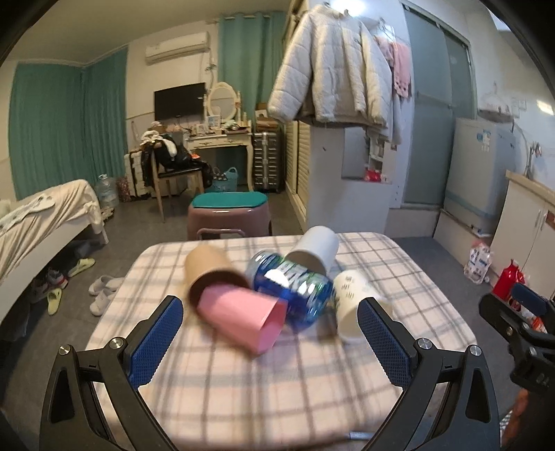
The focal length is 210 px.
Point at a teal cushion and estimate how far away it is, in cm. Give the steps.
Position in the image: (249, 199)
Edge pixels: (192, 200), (267, 199)
Size in pixels = sqrt((267 - 192)^2 + (200 - 199)^2) = 75 px
Actual size: about 31.5 cm
Depth = focal length * actual size / size in pixels = 210 * 31.5 / 75 = 88.2 cm
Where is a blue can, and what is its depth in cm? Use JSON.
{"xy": [307, 290], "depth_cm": 24.4}
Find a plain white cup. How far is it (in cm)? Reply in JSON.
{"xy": [351, 287], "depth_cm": 25.0}
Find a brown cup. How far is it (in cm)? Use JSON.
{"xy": [208, 266], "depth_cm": 24.9}
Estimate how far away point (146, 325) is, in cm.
7.6
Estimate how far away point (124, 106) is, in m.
2.161
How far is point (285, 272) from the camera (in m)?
0.271
